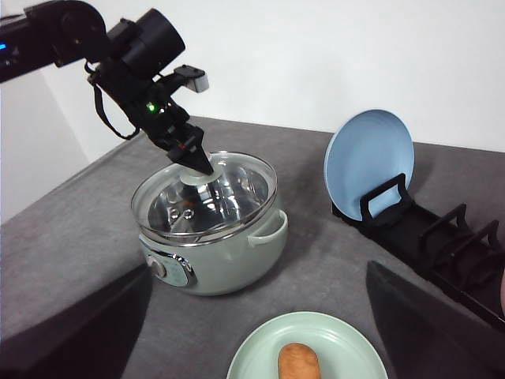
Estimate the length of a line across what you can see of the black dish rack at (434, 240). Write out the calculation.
Real span: about 13.0 cm
Edge pixels: (416, 272), (464, 203)
Span in pixels = sqrt((464 - 416)^2 + (272 - 203)^2) = 84 px
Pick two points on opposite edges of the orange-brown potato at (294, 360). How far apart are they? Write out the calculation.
Real span: about 4.8 cm
Edge pixels: (278, 360), (317, 360)
Span in pixels = 317 - 278 = 39 px
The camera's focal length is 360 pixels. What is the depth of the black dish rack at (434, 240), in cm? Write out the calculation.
Depth = focal length * real span / span in pixels = 360 * 13.0 / 84 = 55.7 cm
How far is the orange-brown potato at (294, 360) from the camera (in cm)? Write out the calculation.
Depth = focal length * real span / span in pixels = 360 * 4.8 / 39 = 44.3 cm
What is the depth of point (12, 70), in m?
0.360
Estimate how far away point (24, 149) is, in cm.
145.7
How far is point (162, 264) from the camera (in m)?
0.542
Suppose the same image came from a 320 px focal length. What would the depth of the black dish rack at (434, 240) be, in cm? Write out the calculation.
Depth = focal length * real span / span in pixels = 320 * 13.0 / 84 = 49.5 cm
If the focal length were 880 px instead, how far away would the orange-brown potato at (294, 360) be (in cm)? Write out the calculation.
Depth = focal length * real span / span in pixels = 880 * 4.8 / 39 = 108.3 cm
